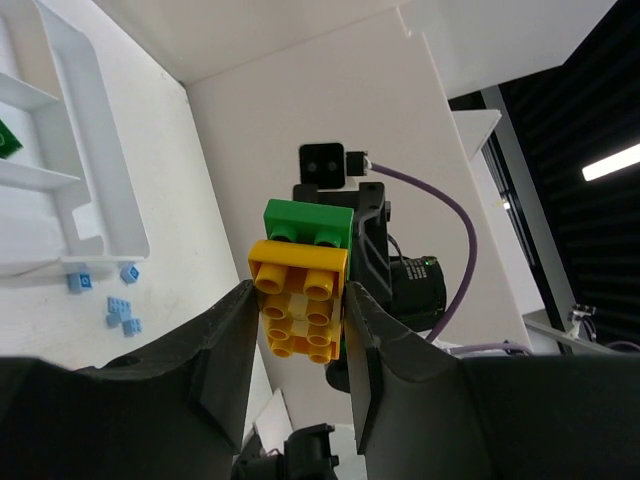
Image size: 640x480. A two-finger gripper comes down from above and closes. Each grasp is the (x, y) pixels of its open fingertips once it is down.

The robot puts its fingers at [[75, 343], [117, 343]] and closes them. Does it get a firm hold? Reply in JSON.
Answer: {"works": false, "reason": "misses"}

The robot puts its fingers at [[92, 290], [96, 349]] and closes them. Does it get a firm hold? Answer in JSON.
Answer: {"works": false, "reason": "misses"}

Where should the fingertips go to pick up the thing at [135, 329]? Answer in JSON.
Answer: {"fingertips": [[118, 300], [129, 349]]}

